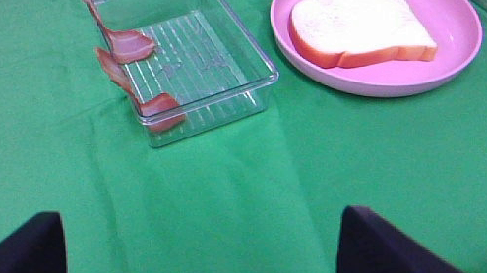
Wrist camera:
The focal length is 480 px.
required lateral move for the white bread slice at (362, 27)	Right
required lateral move for the bacon at (130, 46)	Left
